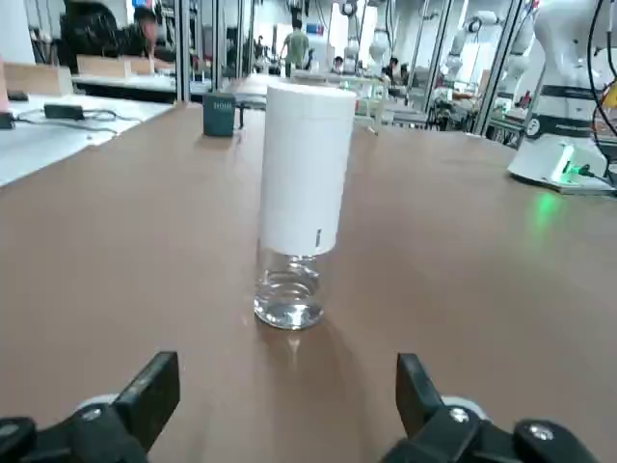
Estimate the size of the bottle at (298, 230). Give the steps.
Physical span ≈ 18.0 cm
Edges: (289, 328), (312, 87)
Span in the image = √((312 − 289)² + (328 − 87)²) = 242 px
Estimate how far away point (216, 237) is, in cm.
43.6
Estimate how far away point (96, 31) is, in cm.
224.0
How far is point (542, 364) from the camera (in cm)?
29.4
